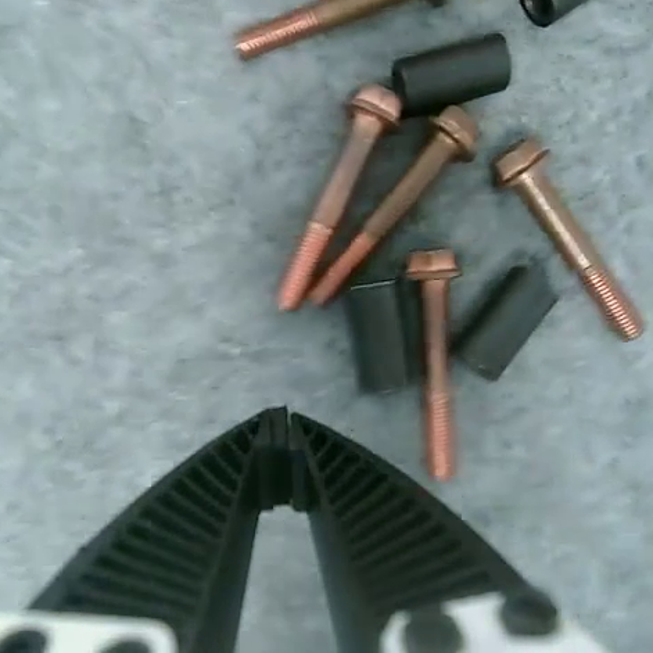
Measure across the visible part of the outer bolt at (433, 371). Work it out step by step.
True size ≈ 7.4 cm
Endpoints: (433, 251), (433, 477)
Size in pixels = 477 − 251 = 226 px
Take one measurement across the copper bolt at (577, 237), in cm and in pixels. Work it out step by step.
True size ≈ 7.6 cm
Endpoints: (510, 150), (644, 323)
Size in pixels = √((644 − 510)² + (323 − 150)²) = 219 px
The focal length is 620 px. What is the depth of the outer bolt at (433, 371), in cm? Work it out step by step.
Depth = focal length × true size ÷ size in pixels = 620 × 7.4 ÷ 226 = 20.3 cm
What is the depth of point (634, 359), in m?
0.214
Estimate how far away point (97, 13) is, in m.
0.203
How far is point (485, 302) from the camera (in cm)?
21.0
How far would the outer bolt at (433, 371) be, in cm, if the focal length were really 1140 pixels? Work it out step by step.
Depth = focal length × true size ÷ size in pixels = 1140 × 7.4 ÷ 226 = 37.3 cm
